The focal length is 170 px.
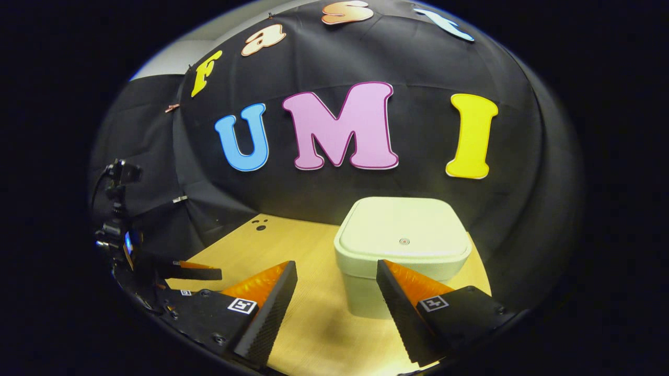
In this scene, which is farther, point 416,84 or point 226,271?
point 226,271

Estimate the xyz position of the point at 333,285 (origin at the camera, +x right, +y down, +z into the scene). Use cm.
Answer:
(-0.1, 30.0, 42.2)

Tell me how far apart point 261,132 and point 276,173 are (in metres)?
0.194

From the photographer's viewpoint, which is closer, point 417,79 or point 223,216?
point 417,79

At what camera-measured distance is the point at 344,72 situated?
1.182ft

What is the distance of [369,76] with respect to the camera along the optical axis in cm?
34.8

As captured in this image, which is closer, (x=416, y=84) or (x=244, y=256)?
(x=416, y=84)

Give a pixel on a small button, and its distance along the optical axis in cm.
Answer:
[404,241], 20.6 cm

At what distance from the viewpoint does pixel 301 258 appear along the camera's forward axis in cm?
55.9

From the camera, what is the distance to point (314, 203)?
0.686 metres

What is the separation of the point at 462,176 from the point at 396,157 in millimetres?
227

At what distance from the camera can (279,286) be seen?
3.73 inches

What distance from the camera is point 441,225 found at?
22.7 cm

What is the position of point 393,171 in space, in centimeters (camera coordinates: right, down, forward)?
(18.0, -8.0, 48.5)

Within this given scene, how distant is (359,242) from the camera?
0.720ft

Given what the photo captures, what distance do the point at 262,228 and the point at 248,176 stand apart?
30.5 cm

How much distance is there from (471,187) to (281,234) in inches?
30.99

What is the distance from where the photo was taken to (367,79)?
35.5 centimetres
